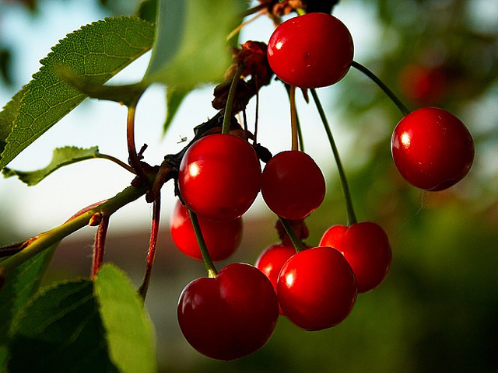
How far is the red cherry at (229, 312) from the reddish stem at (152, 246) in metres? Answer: 0.020
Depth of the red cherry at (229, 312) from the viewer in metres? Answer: 0.176
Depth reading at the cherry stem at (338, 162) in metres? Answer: 0.232
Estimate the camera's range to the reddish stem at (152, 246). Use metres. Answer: 0.180
